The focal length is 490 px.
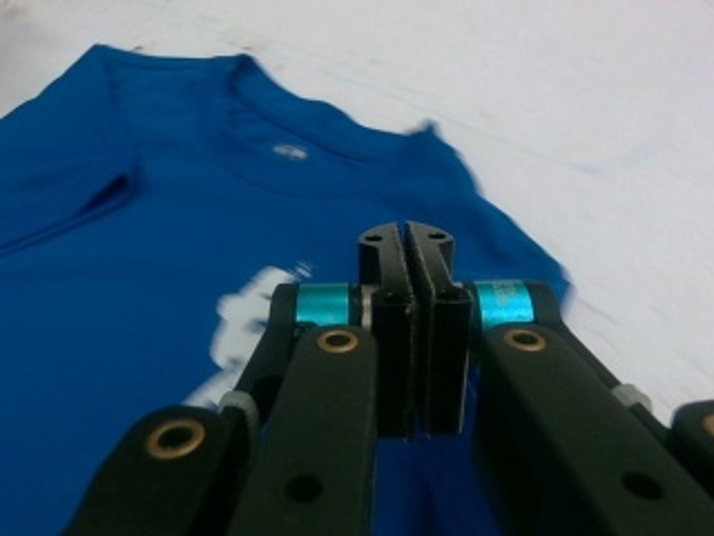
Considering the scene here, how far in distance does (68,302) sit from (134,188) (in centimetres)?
6.4

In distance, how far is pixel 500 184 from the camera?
0.223 meters

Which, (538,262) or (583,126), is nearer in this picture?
(538,262)

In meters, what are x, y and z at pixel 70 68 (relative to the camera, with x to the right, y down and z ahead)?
(-0.171, -0.119, 0.285)

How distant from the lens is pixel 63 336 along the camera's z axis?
0.200 metres

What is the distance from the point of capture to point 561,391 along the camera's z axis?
0.062 meters

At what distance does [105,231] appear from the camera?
228 mm

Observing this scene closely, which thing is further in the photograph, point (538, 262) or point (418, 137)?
point (418, 137)

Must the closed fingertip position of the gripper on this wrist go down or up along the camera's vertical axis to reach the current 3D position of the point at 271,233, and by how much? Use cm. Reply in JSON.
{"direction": "up", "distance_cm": 2.2}

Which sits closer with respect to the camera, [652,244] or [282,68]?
[652,244]

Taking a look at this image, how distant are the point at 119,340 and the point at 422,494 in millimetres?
132

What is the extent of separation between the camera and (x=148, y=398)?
182 millimetres

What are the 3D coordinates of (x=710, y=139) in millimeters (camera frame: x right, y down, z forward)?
(165, -60, 226)

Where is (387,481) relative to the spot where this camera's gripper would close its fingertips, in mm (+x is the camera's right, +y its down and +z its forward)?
(2, 62, 43)

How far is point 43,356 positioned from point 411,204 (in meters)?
0.166

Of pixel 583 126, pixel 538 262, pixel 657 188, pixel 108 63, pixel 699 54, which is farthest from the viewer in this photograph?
pixel 108 63

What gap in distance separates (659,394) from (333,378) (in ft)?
0.497

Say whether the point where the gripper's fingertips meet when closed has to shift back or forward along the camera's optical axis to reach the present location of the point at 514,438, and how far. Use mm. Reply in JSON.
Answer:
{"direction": "back", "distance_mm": 47}

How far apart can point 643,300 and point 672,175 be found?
0.069 meters

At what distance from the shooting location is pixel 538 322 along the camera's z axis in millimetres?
87

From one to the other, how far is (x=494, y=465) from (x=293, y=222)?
0.531ft

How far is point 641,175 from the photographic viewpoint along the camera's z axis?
0.718 feet

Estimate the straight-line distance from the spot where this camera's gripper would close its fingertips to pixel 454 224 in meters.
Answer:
0.099

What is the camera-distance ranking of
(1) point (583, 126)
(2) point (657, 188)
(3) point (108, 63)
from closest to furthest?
1. (2) point (657, 188)
2. (1) point (583, 126)
3. (3) point (108, 63)

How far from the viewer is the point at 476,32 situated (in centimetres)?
28.6

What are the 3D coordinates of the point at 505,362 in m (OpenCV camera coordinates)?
(0.021, 0.013, 0.068)

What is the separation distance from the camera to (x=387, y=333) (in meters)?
0.086
